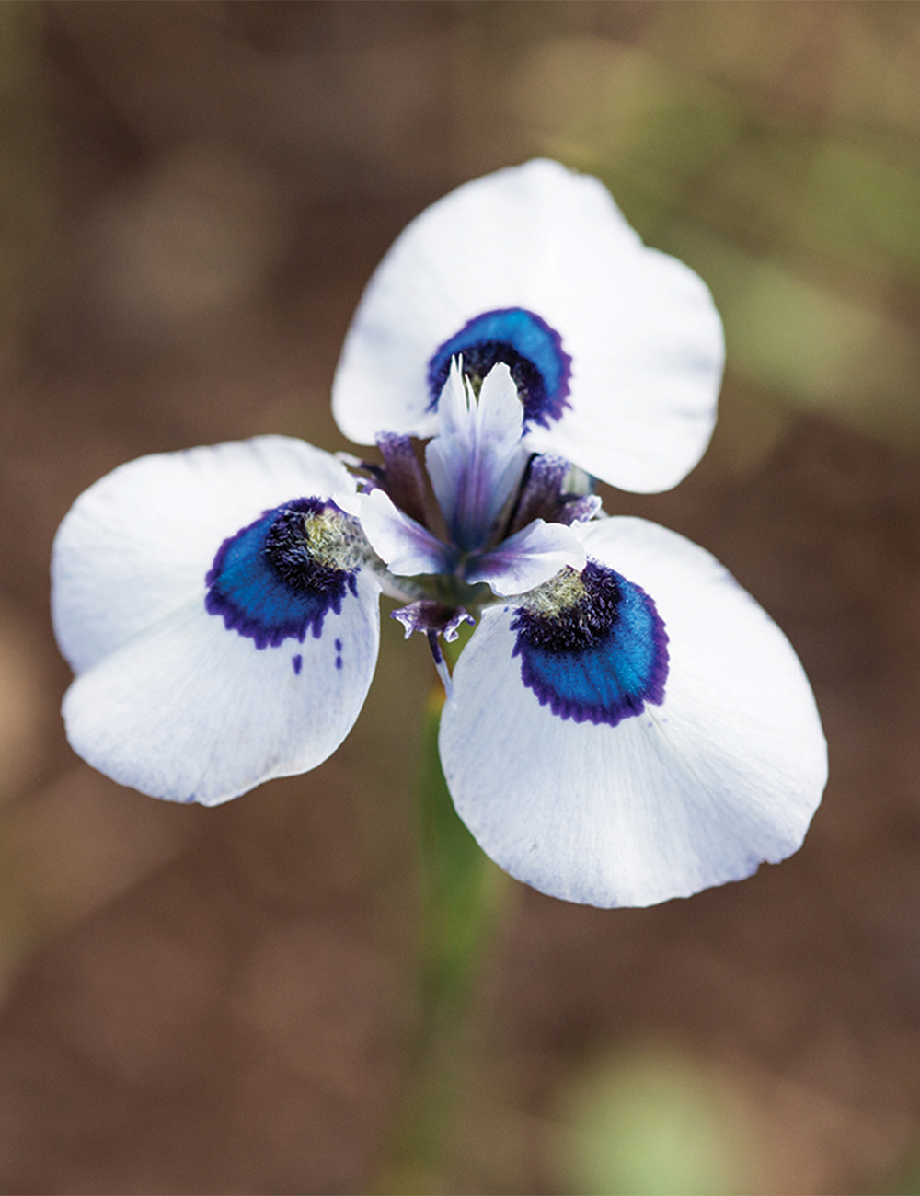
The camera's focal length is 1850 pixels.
To grasp the white flower at (496,533), what opening width is needed? Approximately 4.7 cm.
Looking at the white petal at (562,286), how wide is it? Approximately 2.6 cm.
